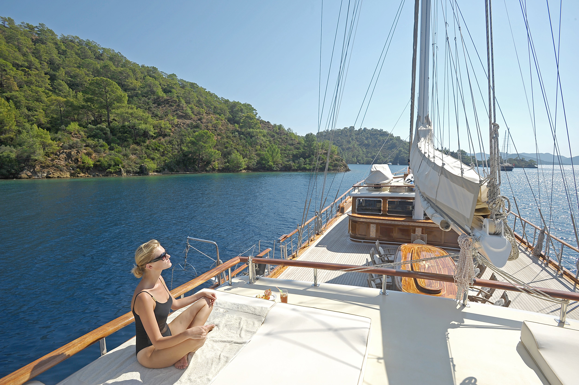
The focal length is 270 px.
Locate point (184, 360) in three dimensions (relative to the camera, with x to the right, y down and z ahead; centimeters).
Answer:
(-81, 130, 208)

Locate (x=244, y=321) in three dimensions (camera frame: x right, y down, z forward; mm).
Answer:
(-433, 1256, 2604)

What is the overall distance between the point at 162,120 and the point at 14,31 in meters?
38.9

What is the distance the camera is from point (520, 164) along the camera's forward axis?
355 inches

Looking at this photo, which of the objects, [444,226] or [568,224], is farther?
[568,224]

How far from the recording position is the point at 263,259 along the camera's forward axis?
359 cm

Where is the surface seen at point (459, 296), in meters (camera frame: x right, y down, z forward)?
(1.98, 1.21, 3.13)

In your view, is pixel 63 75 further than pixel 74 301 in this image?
Yes

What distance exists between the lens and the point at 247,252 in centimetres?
1230

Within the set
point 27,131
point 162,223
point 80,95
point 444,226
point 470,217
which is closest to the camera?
point 470,217

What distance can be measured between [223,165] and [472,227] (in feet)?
198

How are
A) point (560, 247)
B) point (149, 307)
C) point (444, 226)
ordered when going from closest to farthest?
point (149, 307) → point (444, 226) → point (560, 247)

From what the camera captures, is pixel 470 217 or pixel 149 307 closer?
pixel 149 307

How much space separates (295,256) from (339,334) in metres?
5.20

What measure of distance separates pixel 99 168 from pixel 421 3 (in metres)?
50.8

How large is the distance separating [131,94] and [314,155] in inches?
2048

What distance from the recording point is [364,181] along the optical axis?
942 cm

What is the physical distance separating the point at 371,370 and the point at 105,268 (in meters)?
11.2

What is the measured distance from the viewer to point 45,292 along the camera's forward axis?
859cm

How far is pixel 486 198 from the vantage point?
230 cm

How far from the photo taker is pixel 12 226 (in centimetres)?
1572

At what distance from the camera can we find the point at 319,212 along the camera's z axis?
27.1 feet

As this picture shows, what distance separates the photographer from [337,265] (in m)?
3.32
